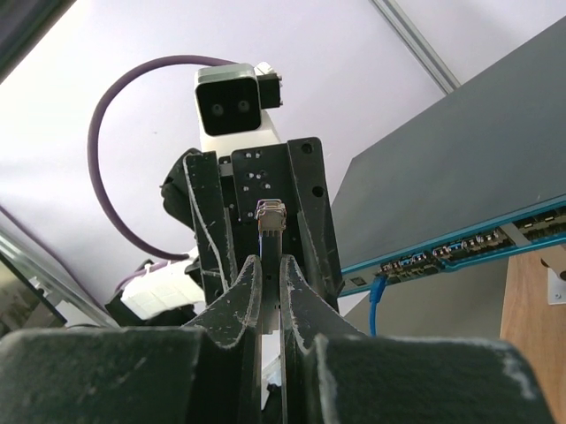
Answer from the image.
Please report the distance between the lens and the spot at pixel (210, 277). about 0.219 m
Range to the spot at pixel (440, 304)? about 0.665 m
How far away from the viewer does the spot at pixel (367, 289) sit? about 0.407 m
I'd like to know which is nearer the camera: the spot at pixel (110, 241) or the spot at pixel (230, 102). the spot at pixel (230, 102)
So how far away from us is the spot at pixel (155, 182) in this picture? about 0.804 m
I want to know how far the spot at pixel (158, 337) is from the camera. about 0.034 m
The spot at pixel (158, 337) and the spot at pixel (110, 241): distance? about 0.905 m
